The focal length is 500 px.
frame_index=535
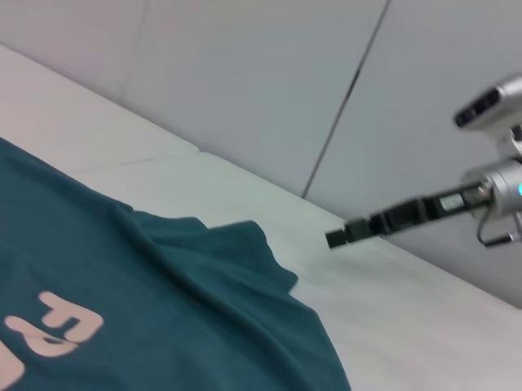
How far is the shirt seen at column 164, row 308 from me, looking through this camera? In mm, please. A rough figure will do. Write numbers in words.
Three hundred seventy-six millimetres.
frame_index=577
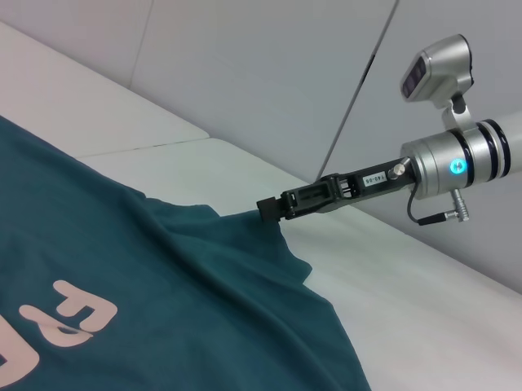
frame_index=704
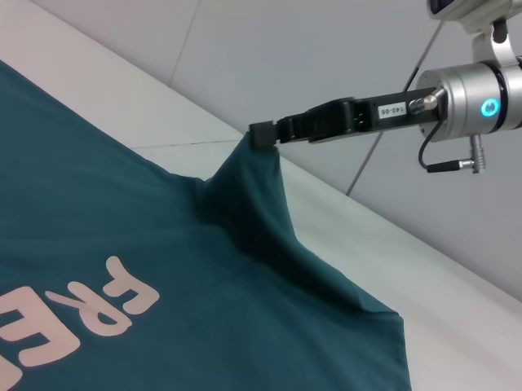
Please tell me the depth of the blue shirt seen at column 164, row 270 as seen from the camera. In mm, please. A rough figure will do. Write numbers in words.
Three hundred seventy-five millimetres.
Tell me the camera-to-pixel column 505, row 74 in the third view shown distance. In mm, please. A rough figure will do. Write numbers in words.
Three hundred eighty-six millimetres.
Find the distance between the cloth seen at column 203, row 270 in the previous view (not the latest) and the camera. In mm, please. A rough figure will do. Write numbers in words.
Four hundred ten millimetres.
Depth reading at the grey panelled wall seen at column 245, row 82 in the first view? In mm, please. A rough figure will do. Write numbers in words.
Eight hundred seven millimetres.
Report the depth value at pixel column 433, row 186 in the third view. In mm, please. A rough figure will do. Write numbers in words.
Seven hundred thirty-two millimetres.
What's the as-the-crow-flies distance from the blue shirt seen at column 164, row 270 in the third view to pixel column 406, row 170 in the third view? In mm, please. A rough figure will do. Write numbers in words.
Four hundred eighty-three millimetres.
